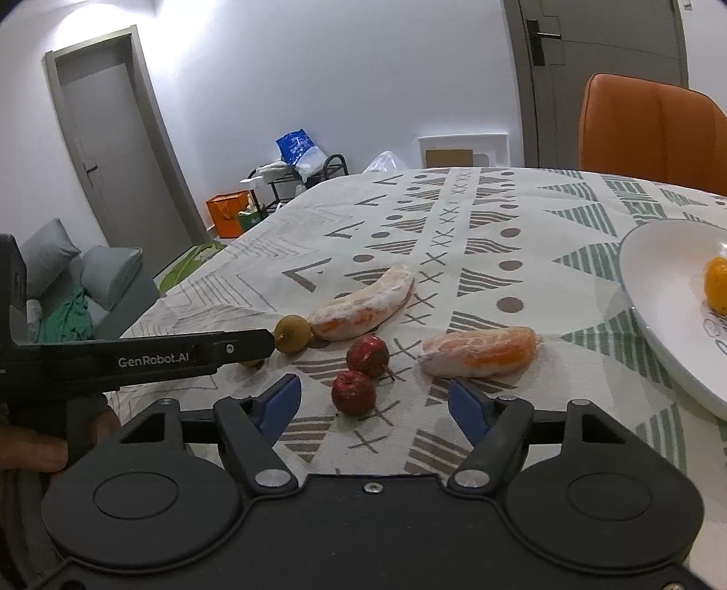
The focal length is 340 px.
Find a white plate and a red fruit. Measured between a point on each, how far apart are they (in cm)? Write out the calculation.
White plate: pixel (662, 257), depth: about 18.5 cm
Red fruit: pixel (352, 392), depth: about 17.2 cm
Difference across the image: about 24.3 cm
Depth difference = 18.5 - 17.2 = 1.3 cm
Total distance = sqrt(difference across the image^2 + depth difference^2) = sqrt(24.3^2 + 1.3^2) = 24.3 cm
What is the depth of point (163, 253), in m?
2.283
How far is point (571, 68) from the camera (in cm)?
104.0
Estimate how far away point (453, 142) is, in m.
1.501
